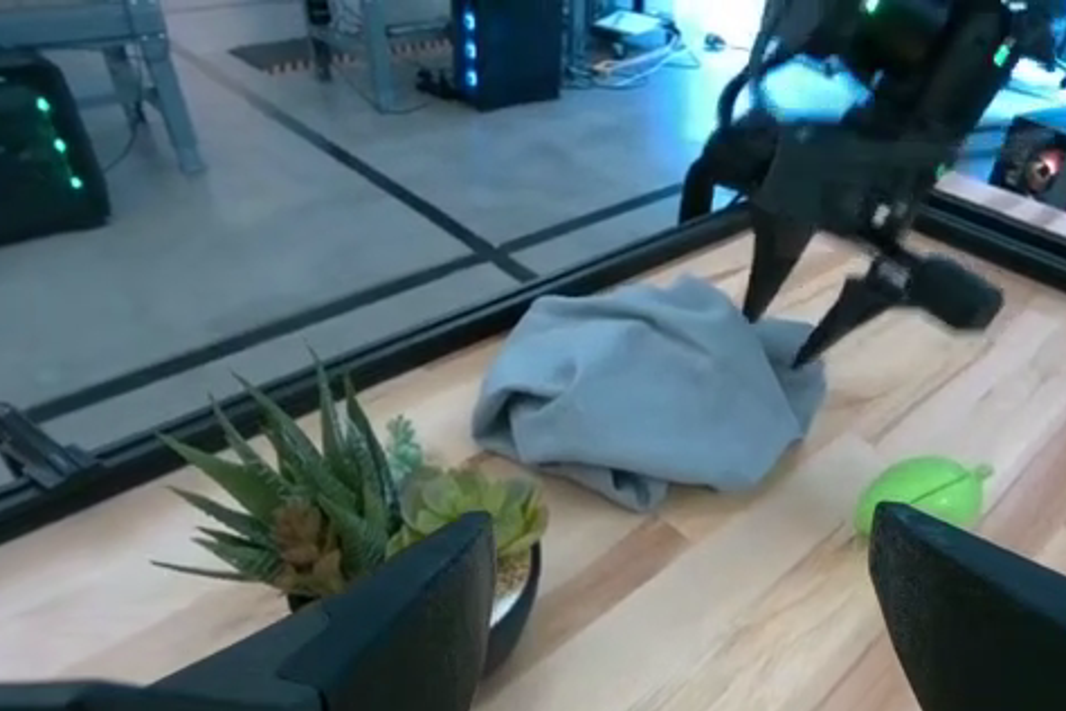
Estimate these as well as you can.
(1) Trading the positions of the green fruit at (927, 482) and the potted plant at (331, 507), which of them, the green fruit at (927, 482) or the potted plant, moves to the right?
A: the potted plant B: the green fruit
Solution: A
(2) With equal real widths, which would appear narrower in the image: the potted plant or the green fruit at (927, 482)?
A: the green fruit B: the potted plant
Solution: A
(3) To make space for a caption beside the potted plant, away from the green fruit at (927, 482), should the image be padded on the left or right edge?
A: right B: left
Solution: B
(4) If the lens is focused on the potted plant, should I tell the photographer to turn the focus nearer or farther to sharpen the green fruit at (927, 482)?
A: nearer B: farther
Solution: B
